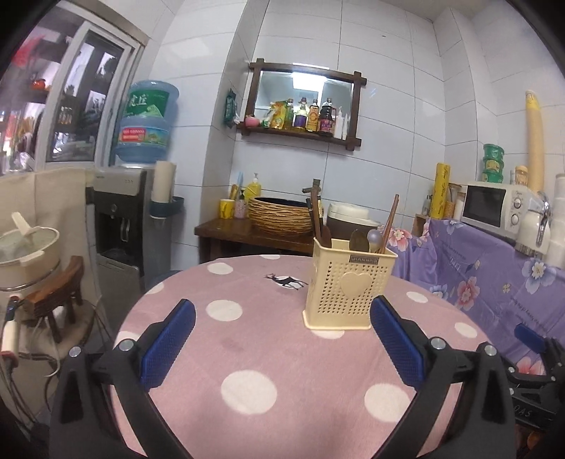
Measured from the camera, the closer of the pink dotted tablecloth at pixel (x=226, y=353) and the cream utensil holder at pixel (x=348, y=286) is the pink dotted tablecloth.
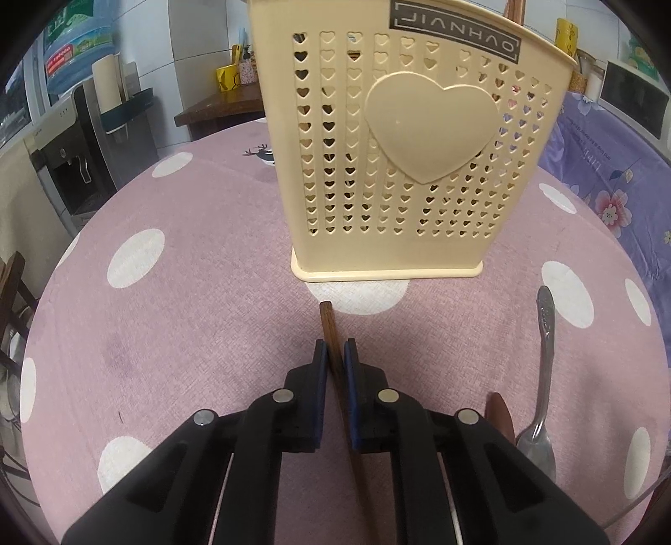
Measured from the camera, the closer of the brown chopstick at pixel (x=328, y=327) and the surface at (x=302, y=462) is the surface at (x=302, y=462).
